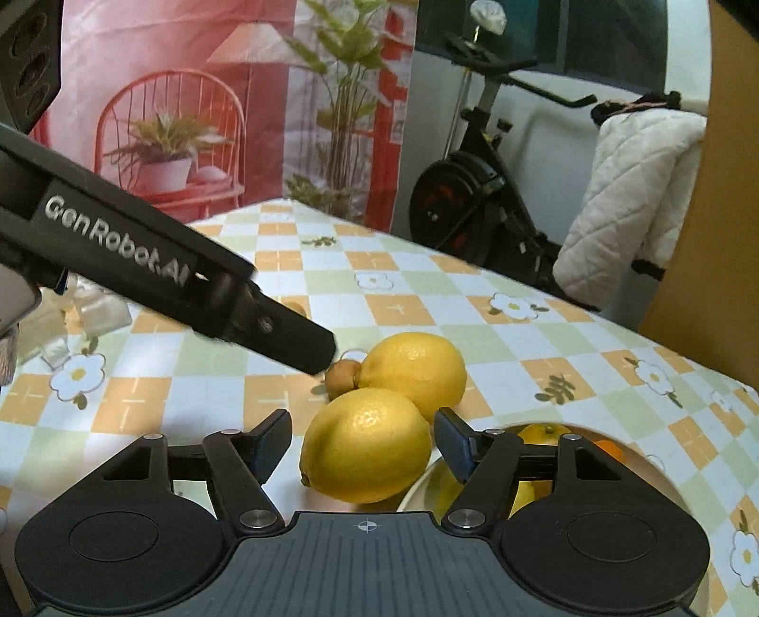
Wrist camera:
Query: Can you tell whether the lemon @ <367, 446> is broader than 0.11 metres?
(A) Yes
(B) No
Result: B
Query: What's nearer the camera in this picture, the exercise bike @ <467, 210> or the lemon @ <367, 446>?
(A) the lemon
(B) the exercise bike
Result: A
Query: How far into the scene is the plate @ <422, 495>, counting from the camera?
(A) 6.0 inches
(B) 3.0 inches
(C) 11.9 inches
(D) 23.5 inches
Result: A
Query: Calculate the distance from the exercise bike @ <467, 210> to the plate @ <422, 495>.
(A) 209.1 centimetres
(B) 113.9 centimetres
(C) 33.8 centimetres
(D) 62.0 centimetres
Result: B
